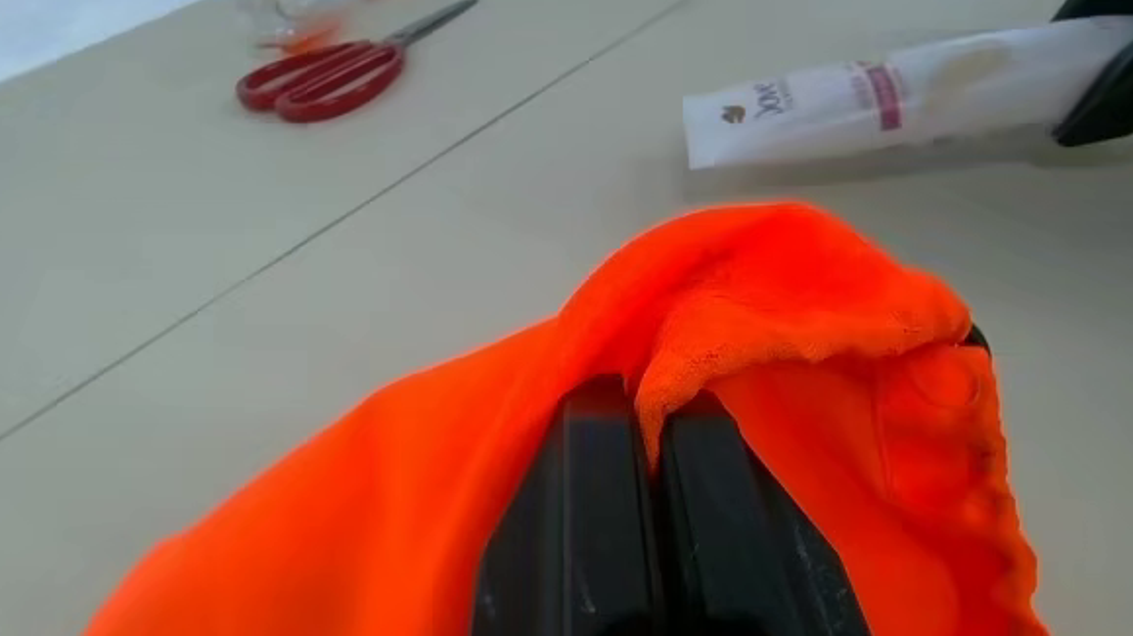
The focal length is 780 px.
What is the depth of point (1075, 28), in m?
0.249
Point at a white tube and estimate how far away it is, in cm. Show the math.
Position in the image: (973, 87)
Edge pixels: (920, 47), (935, 140)
Size in pixels = sqrt((935 - 920)^2 + (140 - 47)^2) = 94 px
Real size ≈ 3.3 cm
Distance = focal length * real size / size in pixels = 780 * 3.3 / 94 = 27.4 cm
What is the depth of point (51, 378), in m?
0.273
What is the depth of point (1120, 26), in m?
0.240
